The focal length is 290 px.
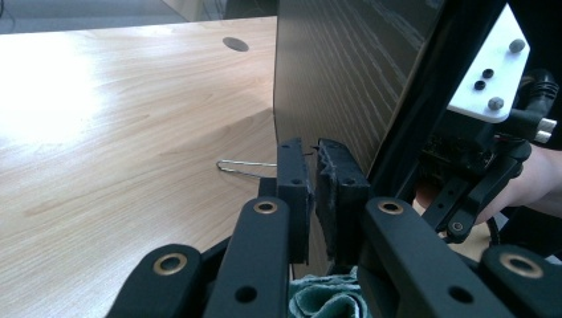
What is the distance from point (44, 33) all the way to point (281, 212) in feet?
1.469

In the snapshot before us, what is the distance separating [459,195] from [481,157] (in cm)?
2.6

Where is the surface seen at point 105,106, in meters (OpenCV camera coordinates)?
(-0.194, -0.058, 0.315)

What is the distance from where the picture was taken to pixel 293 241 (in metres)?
0.084

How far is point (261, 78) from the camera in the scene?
0.477m

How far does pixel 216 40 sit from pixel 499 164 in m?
0.476

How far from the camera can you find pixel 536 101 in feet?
0.450

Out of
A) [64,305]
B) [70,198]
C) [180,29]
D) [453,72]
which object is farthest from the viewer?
[180,29]

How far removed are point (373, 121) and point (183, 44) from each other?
453 millimetres

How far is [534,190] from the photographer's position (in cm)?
19.4

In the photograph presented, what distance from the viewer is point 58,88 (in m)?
0.309

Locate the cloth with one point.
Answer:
[328, 301]

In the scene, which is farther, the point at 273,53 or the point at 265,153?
the point at 273,53

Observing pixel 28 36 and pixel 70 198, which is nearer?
pixel 70 198

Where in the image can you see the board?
[345, 73]

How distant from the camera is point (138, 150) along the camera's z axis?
0.292 m

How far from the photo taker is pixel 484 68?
14.0 cm

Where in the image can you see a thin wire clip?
(241,167)

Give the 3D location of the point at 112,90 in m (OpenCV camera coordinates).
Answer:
(-0.198, -0.080, 0.335)

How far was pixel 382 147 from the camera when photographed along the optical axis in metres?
0.081
